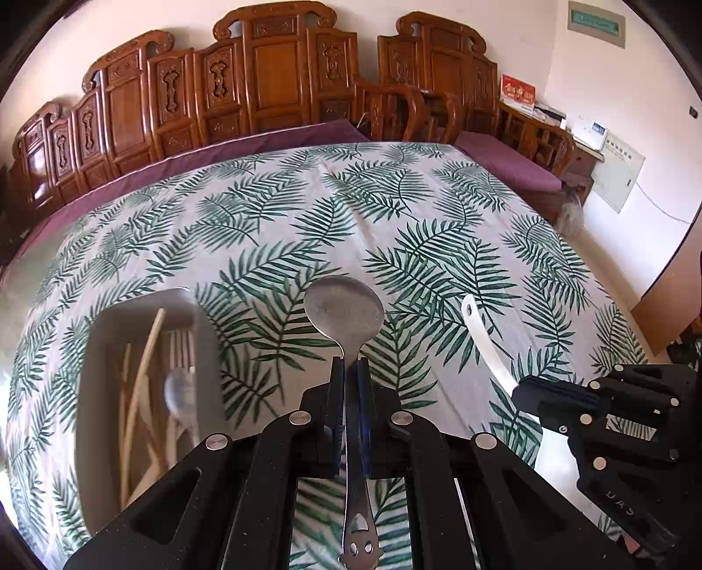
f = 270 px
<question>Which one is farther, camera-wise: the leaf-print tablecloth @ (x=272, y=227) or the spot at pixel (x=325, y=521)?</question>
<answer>leaf-print tablecloth @ (x=272, y=227)</answer>
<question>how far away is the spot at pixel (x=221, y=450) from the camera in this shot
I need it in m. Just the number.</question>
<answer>0.062</answer>
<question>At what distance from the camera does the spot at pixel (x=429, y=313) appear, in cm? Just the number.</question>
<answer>24.5</answer>
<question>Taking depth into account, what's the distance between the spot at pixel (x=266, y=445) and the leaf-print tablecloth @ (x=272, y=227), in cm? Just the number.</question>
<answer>29.4</answer>
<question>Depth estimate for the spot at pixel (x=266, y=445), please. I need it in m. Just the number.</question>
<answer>0.066</answer>
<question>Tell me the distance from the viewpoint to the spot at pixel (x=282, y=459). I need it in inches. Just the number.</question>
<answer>2.4</answer>
